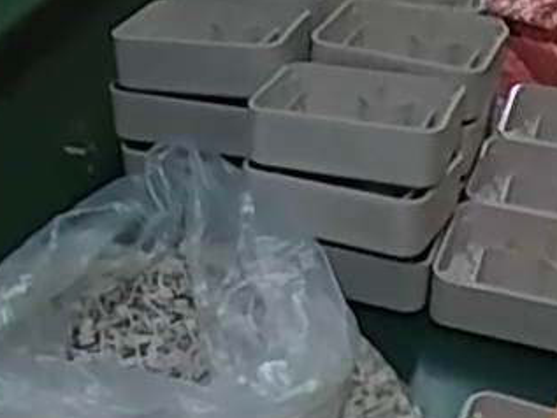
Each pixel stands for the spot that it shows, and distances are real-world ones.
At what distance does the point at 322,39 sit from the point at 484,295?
0.720ft

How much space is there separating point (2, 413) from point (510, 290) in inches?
13.63

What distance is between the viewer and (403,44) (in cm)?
75.4

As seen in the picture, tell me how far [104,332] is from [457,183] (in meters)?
0.27

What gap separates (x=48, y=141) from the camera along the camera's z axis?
34.50 inches

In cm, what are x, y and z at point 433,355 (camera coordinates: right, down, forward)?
(9.9, 9.4, 68.4)

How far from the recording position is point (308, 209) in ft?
2.23

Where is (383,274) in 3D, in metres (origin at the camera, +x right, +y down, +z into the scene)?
(0.068, 0.043, 0.689)

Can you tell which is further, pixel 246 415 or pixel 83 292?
pixel 83 292

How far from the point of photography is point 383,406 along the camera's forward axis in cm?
58.2

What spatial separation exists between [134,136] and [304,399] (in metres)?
0.33

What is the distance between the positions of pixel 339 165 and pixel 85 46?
0.41 metres

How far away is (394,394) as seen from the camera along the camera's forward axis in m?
0.59

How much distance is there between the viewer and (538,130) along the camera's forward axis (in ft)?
2.70

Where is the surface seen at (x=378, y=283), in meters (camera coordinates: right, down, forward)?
(0.065, 0.049, 0.696)

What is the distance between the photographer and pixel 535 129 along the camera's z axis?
0.83 metres

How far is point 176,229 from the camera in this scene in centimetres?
70.4

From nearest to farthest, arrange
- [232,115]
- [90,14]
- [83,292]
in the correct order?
[83,292] < [232,115] < [90,14]

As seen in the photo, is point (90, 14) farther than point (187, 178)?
Yes

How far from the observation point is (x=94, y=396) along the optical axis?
496mm

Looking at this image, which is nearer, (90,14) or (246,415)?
(246,415)

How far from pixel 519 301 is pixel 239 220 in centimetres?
18.1

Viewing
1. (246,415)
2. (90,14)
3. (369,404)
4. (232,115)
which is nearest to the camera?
(246,415)
